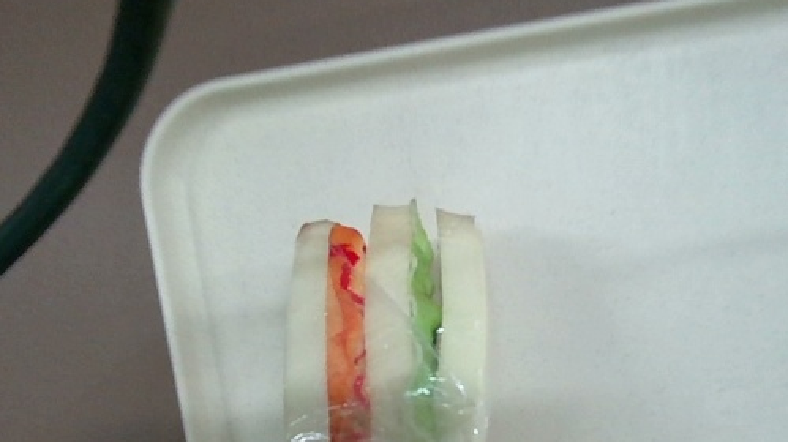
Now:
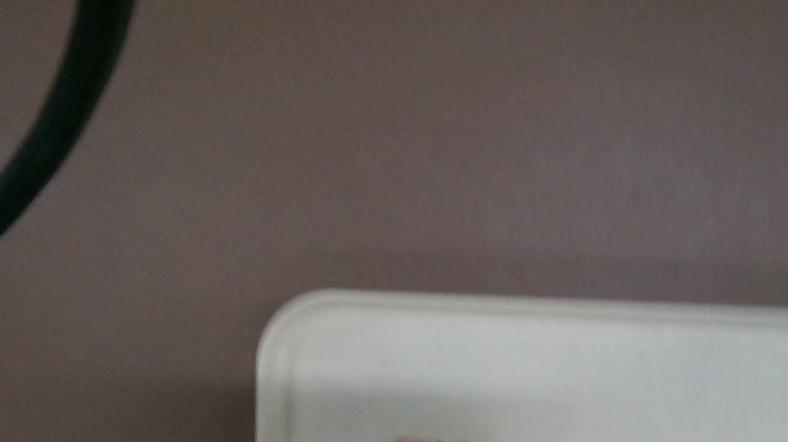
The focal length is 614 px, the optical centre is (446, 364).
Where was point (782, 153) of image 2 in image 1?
out of view
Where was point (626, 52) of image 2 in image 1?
out of view
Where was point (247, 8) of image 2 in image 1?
out of view
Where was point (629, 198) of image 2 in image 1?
out of view
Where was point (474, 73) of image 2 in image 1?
out of view
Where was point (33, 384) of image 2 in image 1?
out of view
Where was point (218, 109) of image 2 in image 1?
out of view
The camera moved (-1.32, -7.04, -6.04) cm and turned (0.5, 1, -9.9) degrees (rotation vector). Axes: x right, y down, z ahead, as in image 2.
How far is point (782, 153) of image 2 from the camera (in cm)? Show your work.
Same point in image 1: out of view, so can't triangulate
Estimated depth ~ 25.2 cm
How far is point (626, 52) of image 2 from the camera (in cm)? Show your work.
Same point in image 1: out of view, so can't triangulate
Estimated depth ~ 25.4 cm
